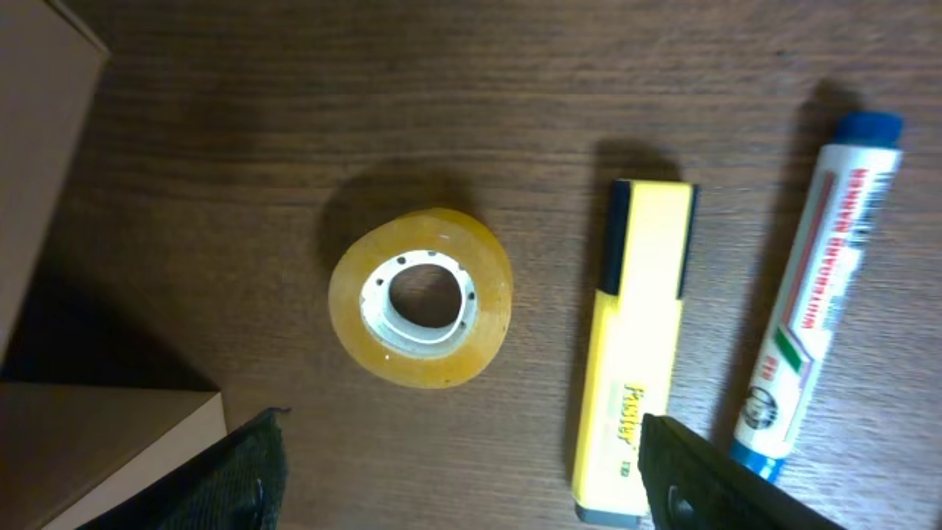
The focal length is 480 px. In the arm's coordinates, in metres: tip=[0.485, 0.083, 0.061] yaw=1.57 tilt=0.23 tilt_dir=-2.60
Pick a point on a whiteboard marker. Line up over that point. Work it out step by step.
Whiteboard marker: pixel (858, 161)
Spot straight below the gripper: (487, 340)
Error right in the image ≈ 0.096 m
Error up in the image ≈ 0.054 m
Image right, in the arm's axes = (cos(yaw), sin(yaw)) = (cos(1.57), sin(1.57)) = (0.001, 1.000)
Image up, in the arm's axes = (-sin(yaw), cos(yaw)) = (-1.000, 0.001)
Move = error right * image right + error up * image up = 0.096 * (0.001, 1.000) + 0.054 * (-1.000, 0.001) = (-0.054, 0.096) m
New position = tip + move = (0.485, 0.083) + (-0.054, 0.096) = (0.431, 0.179) m
Length of the move = sqrt((-0.054)^2 + 0.096^2) = 0.110 m
Lined up already (within 0.02 m)? 0.110 >= 0.02, so no
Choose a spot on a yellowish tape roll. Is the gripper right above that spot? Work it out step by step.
Yellowish tape roll: pixel (427, 358)
Spot straight below the gripper: (487, 340)
Error right in the image ≈ -0.019 m
Error up in the image ≈ -0.007 m
Image right, in the arm's axes = (cos(yaw), sin(yaw)) = (cos(1.57), sin(1.57)) = (0.001, 1.000)
Image up, in the arm's axes = (-sin(yaw), cos(yaw)) = (-1.000, 0.001)
Move = error right * image right + error up * image up = -0.019 * (0.001, 1.000) + (-0.007) * (-1.000, 0.001) = (0.007, -0.019) m
New position = tip + move = (0.485, 0.083) + (0.007, -0.019) = (0.492, 0.064) m
Length of the move = sqrt(0.007^2 + (-0.019)^2) = 0.02025 m
Lined up (within 0.02 m)? 0.02025 >= 0.02, so no
